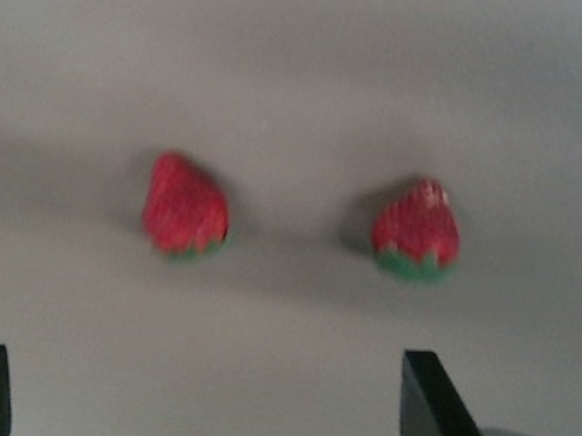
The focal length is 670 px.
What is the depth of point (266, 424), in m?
0.29
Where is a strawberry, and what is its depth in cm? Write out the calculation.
Location: (414, 236)
Edge pixels: (402, 197), (428, 279)
Span in pixels = √((428 - 402)² + (279 - 197)²) = 86 px
Real span ≈ 3.0 cm
Depth = focal length · real span / span in pixels = 670 · 3.0 / 86 = 23.4 cm
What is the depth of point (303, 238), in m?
0.26
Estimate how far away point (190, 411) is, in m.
0.29
